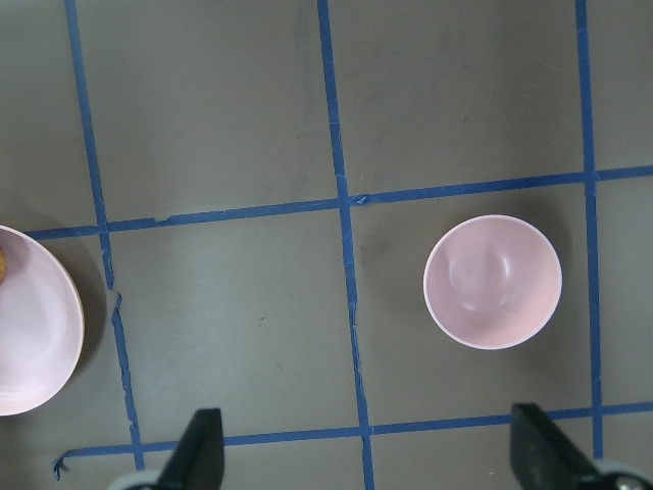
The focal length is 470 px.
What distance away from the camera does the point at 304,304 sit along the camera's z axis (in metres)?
0.479

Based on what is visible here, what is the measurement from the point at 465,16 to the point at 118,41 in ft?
1.077

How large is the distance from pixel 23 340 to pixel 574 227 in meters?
0.568

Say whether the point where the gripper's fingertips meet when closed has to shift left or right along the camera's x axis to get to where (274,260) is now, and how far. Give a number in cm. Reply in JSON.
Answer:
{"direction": "left", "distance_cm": 6.5}

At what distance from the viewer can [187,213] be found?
0.470 metres

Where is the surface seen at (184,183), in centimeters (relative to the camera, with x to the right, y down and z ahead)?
(-14.1, -6.2, 46.7)

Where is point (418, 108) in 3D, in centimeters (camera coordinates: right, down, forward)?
(8.6, -13.1, 45.0)

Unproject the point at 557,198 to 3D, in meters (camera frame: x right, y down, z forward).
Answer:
(0.222, -0.046, 0.457)

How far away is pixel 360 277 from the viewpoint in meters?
0.474

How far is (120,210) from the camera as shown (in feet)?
1.549

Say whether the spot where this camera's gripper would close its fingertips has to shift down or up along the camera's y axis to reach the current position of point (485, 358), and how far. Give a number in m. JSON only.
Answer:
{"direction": "down", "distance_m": 0.056}

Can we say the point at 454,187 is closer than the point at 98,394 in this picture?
Yes

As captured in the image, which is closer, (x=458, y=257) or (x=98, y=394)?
(x=458, y=257)

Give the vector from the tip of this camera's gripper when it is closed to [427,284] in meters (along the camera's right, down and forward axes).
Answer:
(0.076, -0.024, 0.262)

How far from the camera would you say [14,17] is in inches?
17.80

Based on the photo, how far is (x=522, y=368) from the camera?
1.576 ft

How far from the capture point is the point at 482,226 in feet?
1.420

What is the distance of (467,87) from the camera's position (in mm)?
446

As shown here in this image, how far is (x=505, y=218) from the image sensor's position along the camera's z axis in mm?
409

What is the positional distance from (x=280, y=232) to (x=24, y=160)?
26.4cm

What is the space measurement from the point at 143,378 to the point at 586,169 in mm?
489

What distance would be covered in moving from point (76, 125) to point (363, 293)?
0.328m

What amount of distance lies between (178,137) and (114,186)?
0.265 feet

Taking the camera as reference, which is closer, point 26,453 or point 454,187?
point 454,187

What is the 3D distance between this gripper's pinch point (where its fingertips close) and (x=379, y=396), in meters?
0.345
